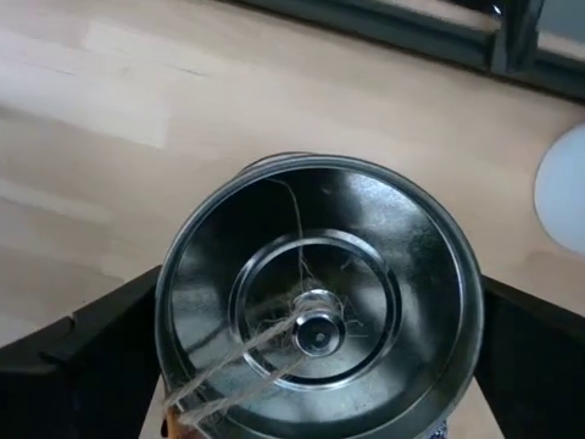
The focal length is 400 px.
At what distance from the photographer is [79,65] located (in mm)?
249

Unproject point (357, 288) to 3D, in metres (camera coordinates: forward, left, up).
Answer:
(0.094, -0.015, -0.016)

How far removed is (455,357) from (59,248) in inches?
10.34

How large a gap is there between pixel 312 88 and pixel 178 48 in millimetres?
90

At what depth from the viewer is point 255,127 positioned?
26.0 centimetres

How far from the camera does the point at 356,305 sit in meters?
0.09

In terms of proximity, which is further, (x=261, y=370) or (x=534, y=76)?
(x=534, y=76)

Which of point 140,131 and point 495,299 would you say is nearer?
point 495,299

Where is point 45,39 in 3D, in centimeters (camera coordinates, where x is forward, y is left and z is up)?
(24.6, 15.9, 11.6)

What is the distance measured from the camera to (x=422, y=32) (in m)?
0.24

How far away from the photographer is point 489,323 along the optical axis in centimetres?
9.0

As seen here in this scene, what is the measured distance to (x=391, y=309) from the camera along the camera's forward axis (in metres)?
0.10

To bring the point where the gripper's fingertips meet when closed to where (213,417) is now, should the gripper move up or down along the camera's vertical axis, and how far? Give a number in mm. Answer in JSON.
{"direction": "down", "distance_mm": 26}

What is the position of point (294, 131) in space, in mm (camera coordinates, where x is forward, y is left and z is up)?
(261, -1, 59)

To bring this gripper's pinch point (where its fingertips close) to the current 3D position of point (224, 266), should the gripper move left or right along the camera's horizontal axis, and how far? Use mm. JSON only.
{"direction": "left", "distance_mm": 22}

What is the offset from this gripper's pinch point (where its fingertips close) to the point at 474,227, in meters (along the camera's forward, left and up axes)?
(0.167, -0.119, 0.013)

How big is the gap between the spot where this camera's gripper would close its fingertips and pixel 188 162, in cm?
17.9

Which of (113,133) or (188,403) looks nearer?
(188,403)

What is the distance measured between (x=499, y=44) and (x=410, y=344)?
0.711 ft

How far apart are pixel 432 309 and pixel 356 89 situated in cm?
19.7

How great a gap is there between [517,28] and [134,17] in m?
0.23

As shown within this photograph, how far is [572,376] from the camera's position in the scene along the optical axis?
0.224 feet

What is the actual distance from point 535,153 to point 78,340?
0.30m

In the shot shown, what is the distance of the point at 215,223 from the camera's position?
88 mm

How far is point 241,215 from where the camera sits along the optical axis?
88mm
